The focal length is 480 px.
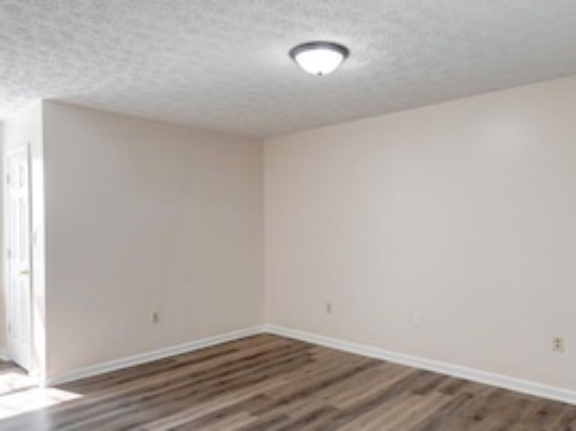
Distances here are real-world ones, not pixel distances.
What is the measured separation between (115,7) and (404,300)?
3.44m

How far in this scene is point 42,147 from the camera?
4.27 metres

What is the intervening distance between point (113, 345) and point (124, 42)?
9.59 feet

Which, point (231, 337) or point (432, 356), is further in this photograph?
point (231, 337)

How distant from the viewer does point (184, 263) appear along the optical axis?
5.26 m

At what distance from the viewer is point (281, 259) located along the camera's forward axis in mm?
5862

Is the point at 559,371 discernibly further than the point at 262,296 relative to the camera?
No

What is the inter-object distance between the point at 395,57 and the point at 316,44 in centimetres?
62

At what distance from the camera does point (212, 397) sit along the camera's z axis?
12.5 feet

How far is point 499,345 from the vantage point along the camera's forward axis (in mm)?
3828

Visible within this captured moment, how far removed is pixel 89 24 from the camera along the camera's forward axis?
2701 millimetres

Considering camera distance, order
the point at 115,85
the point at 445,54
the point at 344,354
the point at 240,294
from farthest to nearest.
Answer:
the point at 240,294
the point at 344,354
the point at 115,85
the point at 445,54

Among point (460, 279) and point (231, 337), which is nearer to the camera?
point (460, 279)

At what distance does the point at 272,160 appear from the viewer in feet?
19.5

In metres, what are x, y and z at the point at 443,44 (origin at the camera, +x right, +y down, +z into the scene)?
(0.97, -1.04, 2.87)

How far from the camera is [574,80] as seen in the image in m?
3.43

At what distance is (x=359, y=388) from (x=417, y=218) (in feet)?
5.44

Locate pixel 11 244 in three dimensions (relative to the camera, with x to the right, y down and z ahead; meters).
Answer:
(-2.66, 0.30, 4.96)

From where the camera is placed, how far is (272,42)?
113 inches

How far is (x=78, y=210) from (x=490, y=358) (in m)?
3.84

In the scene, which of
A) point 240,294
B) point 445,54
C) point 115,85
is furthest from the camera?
point 240,294

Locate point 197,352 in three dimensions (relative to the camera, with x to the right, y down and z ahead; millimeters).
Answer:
(-917, 1465, 5150)

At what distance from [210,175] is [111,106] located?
4.48 ft
